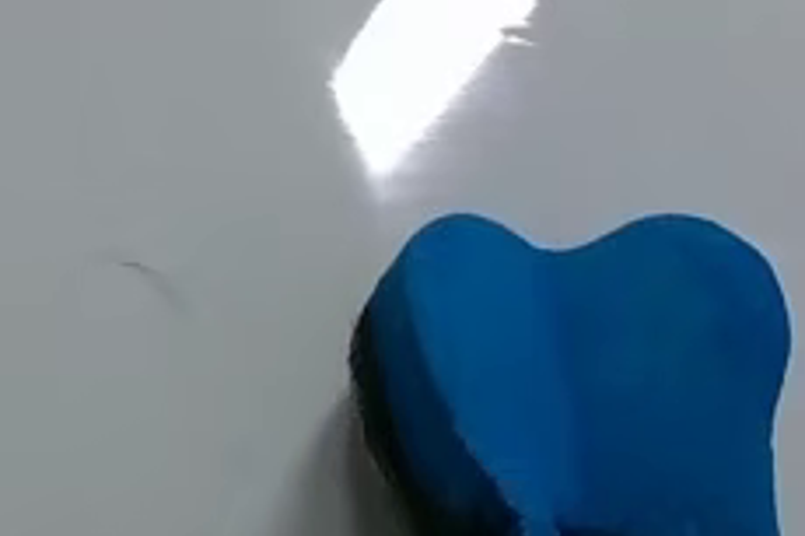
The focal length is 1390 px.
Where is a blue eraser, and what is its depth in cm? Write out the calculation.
Location: (589, 387)
Edge pixels: (394, 472), (772, 454)
Apparent size = √((772 − 394)² + (472 − 454)²) = 378 px
Real size ≈ 3.0 cm
Distance = focal length × real size / apparent size = 1390 × 3.0 / 378 = 11.0 cm
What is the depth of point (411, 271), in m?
0.107
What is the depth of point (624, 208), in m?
0.138
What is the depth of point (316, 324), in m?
0.127
